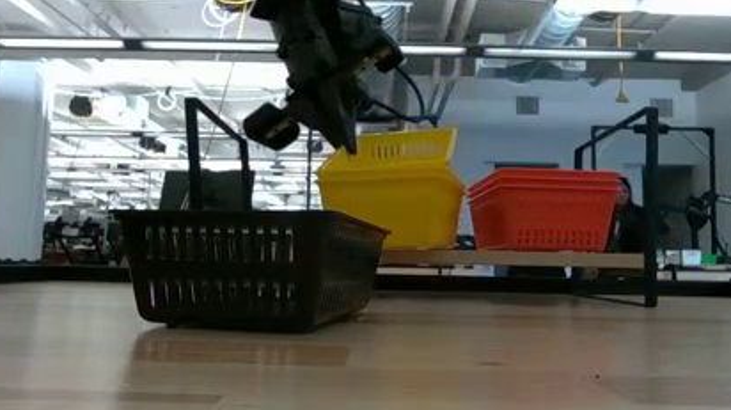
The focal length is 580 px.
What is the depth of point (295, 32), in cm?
62.5
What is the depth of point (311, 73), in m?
0.607
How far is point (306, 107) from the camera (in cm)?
59.4
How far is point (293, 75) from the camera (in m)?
0.610
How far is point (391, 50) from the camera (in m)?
0.586
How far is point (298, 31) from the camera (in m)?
0.625
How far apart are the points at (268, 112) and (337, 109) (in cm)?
8.2
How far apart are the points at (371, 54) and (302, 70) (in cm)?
7.4
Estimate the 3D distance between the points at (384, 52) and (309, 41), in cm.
8.4
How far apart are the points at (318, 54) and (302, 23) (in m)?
0.054
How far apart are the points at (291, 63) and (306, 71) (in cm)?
2.6
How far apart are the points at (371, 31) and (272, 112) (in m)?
0.144
